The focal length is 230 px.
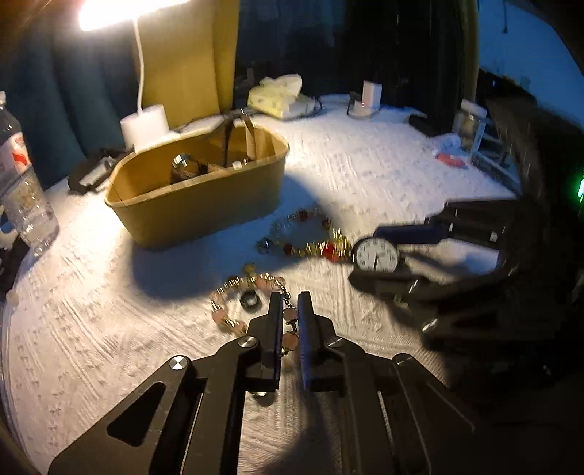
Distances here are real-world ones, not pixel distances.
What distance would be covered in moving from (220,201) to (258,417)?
14.6 cm

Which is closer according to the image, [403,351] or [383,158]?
[403,351]

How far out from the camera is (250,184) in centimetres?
16.4

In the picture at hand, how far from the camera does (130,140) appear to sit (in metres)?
0.30

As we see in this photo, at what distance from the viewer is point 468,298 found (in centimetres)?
8.5

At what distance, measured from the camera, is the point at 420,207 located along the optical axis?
21.3 centimetres

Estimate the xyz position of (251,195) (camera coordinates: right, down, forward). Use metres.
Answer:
(-0.030, -0.034, 0.174)

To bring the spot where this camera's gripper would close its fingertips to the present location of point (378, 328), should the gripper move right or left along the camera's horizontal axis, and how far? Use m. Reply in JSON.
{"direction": "right", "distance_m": 0.057}

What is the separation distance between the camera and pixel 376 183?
240 mm

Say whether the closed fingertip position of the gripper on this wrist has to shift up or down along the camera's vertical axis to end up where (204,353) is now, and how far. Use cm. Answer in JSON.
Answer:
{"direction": "down", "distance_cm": 3.3}

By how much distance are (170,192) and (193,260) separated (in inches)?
2.20

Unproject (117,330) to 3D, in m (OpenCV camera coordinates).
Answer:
(-0.122, 0.065, 0.115)

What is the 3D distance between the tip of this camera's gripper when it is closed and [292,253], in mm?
45

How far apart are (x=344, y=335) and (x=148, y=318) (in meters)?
0.13

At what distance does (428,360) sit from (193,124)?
0.53m

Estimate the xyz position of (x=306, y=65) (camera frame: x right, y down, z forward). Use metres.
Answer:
(0.051, -0.497, 0.503)

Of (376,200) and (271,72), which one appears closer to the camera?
(376,200)

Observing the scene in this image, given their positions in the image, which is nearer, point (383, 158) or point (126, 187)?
point (126, 187)

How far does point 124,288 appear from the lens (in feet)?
0.46

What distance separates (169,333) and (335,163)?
10.06 inches

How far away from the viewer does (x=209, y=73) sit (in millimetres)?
358

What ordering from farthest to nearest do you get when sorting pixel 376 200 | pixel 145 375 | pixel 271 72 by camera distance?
pixel 271 72 > pixel 376 200 > pixel 145 375

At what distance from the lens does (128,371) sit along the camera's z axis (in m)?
0.10

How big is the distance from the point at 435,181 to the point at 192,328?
0.32 meters

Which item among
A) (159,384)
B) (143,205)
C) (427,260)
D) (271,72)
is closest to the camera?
(159,384)

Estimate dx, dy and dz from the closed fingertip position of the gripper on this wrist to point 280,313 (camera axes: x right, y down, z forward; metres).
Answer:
(-0.004, -0.001, -0.034)

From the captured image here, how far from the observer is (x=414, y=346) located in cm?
11.6
